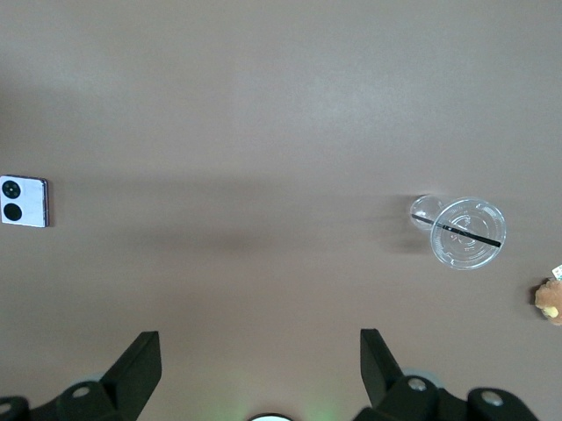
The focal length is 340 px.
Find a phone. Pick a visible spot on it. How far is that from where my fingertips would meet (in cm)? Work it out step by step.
Where the fingertips would meet: at (260, 335), depth: about 16.4 cm
Phone: at (24, 197), depth: about 57.9 cm
Forward = object depth - fingertip depth = 57.9 - 16.4 = 41.5 cm
Right of the fingertips: about -43.5 cm
Down from the fingertips: about -8.4 cm
Straight-line distance = sqrt(forward^2 + right^2 + down^2) = sqrt(41.5^2 + (-43.5)^2 + (-8.4)^2) = 60.7 cm
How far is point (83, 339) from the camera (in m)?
0.653
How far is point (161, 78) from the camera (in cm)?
54.7
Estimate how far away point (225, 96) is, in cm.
55.0
